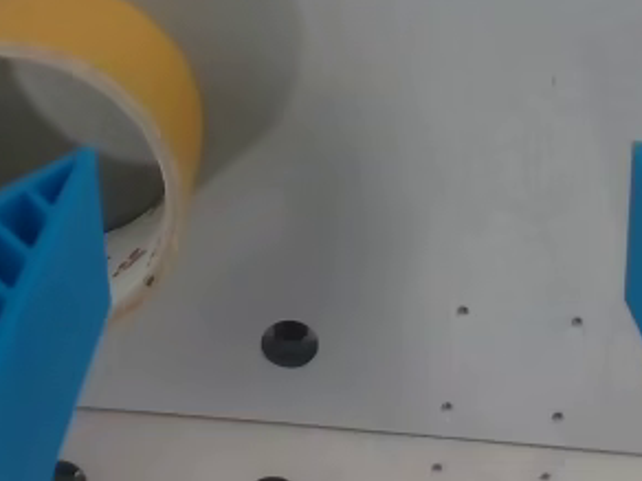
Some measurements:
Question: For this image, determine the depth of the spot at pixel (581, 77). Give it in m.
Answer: 0.373 metres.

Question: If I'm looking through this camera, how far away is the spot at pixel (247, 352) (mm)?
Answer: 421 millimetres.

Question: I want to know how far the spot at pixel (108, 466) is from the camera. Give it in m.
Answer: 0.444 metres.

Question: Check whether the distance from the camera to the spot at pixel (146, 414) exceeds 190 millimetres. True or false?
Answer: True.

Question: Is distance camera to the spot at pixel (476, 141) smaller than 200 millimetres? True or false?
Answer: False.

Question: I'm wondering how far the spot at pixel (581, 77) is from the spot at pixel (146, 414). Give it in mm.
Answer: 176 millimetres.

